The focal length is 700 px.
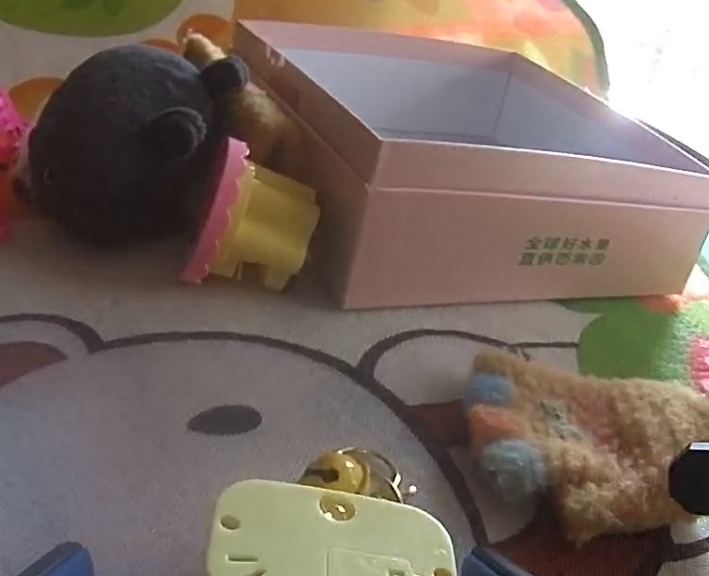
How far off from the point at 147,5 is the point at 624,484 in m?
0.440

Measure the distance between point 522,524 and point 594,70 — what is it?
49.3cm

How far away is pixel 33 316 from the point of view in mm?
226

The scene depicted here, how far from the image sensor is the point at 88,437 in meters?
0.185

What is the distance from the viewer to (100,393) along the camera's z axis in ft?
0.660

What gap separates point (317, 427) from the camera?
210 mm

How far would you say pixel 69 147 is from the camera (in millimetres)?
238

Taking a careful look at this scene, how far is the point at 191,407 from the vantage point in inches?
8.09

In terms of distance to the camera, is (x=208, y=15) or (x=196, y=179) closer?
(x=196, y=179)

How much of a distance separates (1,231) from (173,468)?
0.463 ft

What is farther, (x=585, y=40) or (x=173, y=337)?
(x=585, y=40)

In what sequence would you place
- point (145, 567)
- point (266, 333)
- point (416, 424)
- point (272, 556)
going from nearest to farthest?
point (272, 556)
point (145, 567)
point (416, 424)
point (266, 333)

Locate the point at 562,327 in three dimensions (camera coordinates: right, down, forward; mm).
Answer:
(90, 15, 292)

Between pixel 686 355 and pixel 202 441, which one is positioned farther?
pixel 686 355

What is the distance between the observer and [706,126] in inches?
92.41

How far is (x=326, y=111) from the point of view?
0.268 meters

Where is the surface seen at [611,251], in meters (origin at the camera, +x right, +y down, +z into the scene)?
(0.117, -0.019, 0.303)

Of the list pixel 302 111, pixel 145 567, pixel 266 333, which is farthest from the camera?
pixel 302 111

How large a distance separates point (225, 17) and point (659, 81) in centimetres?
245.9

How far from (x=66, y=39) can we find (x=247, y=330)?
0.323 metres

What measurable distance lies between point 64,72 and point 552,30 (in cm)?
40.6

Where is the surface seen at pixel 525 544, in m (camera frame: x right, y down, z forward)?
(0.050, 0.071, 0.185)

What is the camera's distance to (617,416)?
21.2 cm
